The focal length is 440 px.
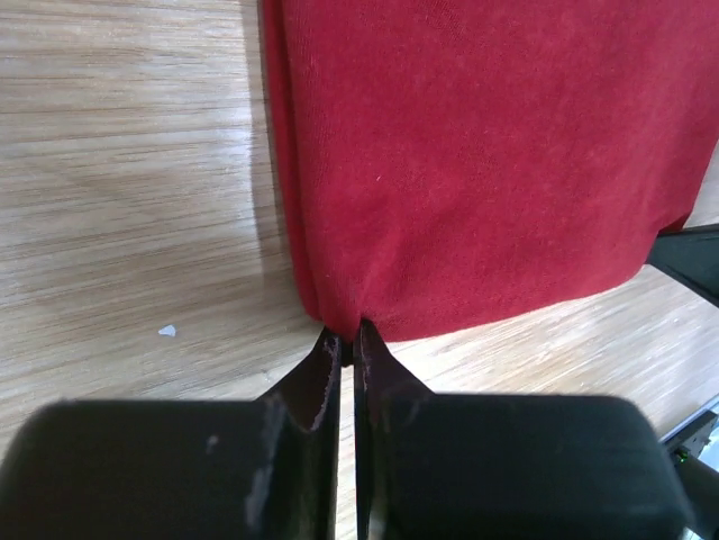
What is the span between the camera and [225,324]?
0.131 metres

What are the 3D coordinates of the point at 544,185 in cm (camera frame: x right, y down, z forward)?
(7.4, -3.5, 17.6)

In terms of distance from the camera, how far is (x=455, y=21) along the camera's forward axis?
0.128m

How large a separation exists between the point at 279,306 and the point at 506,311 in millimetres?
104

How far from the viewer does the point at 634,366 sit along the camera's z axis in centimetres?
32.2

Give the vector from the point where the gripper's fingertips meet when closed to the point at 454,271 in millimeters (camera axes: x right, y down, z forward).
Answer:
(38, -19, 16)

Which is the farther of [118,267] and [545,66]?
[545,66]

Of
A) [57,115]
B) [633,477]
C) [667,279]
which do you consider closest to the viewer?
[633,477]

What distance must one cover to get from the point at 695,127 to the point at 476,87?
15.2cm

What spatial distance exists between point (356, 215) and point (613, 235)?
0.148 meters

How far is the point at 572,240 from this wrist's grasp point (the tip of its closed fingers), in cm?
11.5

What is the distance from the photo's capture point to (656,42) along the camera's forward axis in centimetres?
17.6

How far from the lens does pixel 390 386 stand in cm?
8.7

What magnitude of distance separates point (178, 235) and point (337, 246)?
0.149ft

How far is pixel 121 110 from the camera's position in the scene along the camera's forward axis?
97mm

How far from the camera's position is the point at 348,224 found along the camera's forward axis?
13.4cm

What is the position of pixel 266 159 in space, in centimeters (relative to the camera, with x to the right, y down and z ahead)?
(-2.5, -3.0, 11.8)

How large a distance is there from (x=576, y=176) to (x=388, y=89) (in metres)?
0.101

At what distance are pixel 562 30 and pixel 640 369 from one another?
281 millimetres

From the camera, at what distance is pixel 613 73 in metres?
0.171

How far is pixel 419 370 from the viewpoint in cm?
18.8

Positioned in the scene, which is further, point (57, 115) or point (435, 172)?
point (435, 172)

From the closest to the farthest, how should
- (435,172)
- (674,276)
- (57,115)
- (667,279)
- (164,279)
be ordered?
(57,115)
(164,279)
(435,172)
(674,276)
(667,279)

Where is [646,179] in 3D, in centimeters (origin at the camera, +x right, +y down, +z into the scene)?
(13.9, -4.5, 21.2)

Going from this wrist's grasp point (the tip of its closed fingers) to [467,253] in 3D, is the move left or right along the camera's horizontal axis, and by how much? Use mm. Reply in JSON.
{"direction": "right", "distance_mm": 44}

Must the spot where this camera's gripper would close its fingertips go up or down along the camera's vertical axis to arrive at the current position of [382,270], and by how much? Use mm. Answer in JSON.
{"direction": "up", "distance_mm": 19}

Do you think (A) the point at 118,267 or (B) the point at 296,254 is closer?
(A) the point at 118,267
